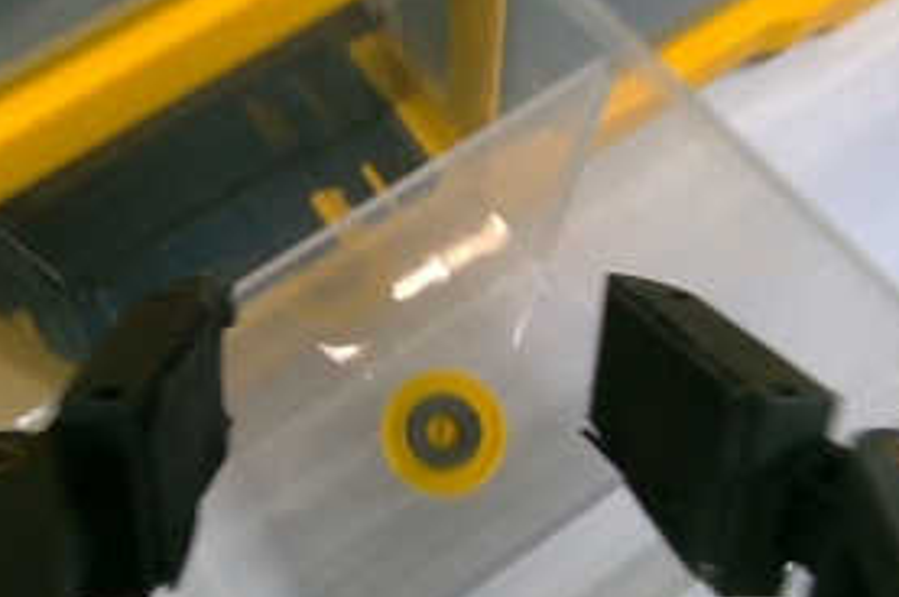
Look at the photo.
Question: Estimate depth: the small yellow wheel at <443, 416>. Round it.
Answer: Estimated at 7 in.

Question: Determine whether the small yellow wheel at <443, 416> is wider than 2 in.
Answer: no

